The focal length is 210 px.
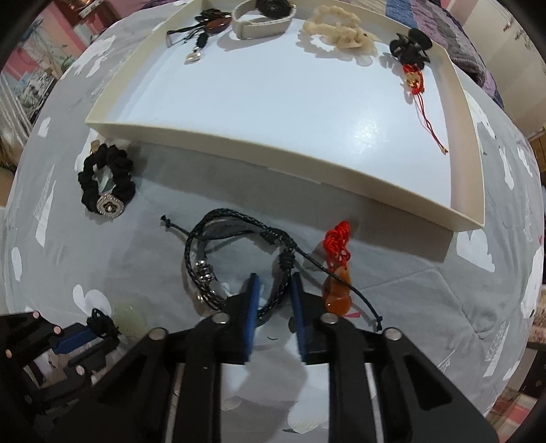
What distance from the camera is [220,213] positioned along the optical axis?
0.125 meters

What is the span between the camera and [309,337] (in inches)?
2.84

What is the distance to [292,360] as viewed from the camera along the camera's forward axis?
0.388ft

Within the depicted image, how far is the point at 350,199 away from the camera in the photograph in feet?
0.430

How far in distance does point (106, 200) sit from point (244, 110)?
0.404 ft

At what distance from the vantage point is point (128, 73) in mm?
146

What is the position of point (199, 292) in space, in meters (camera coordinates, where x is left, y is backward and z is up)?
(0.044, -0.116, -0.041)

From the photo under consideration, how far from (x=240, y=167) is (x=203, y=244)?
0.181 ft

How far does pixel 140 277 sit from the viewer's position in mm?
127

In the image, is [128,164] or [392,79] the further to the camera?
[392,79]

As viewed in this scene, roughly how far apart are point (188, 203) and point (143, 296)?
76 millimetres

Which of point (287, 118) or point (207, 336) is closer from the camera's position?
point (207, 336)

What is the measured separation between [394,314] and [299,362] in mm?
74

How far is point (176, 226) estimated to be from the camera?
130mm

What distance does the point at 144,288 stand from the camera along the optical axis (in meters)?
0.125

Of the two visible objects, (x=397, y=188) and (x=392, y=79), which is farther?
(x=392, y=79)

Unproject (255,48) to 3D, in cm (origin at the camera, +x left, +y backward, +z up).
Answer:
(1.8, -15.0, 17.0)
